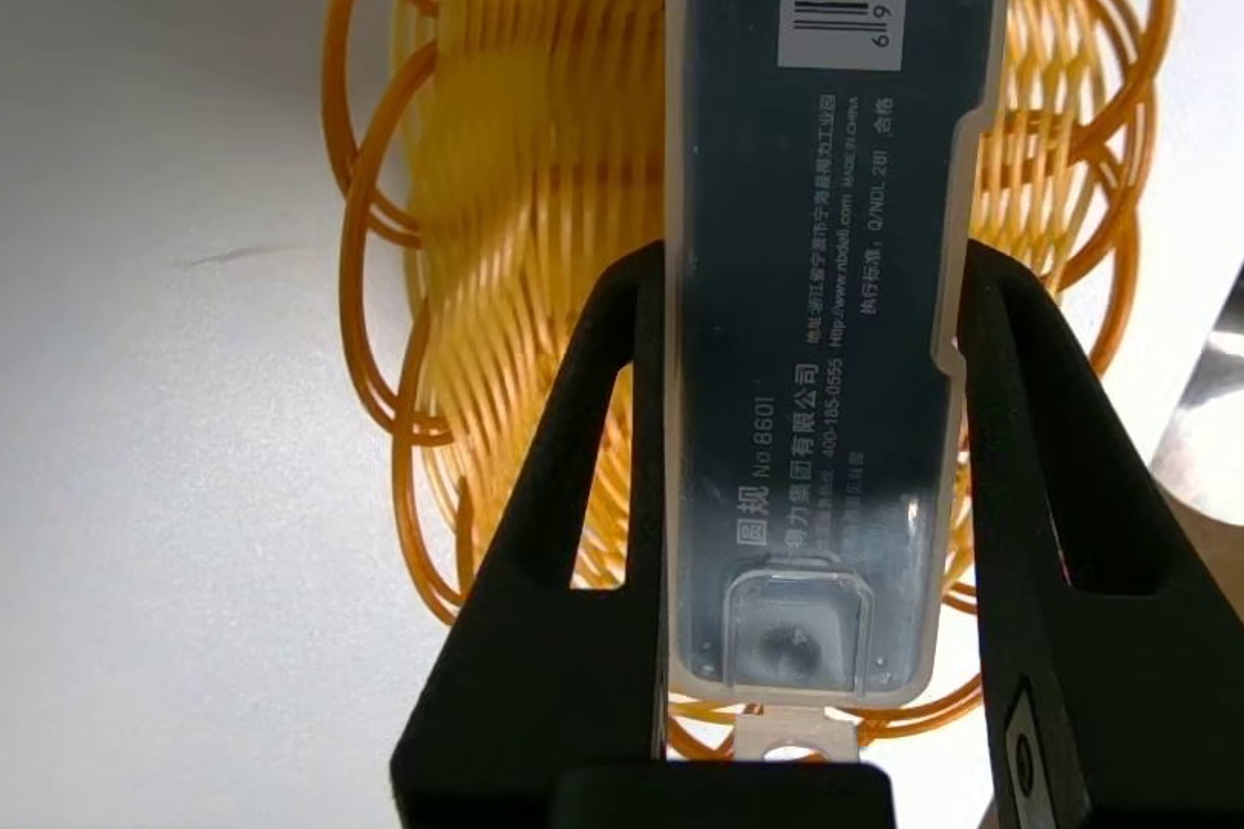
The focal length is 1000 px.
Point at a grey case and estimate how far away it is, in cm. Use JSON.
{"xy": [824, 226], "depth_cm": 10.6}
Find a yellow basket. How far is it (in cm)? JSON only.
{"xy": [497, 147], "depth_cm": 15.7}
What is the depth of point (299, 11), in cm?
16.9
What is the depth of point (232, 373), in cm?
18.9
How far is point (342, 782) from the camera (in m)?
0.231
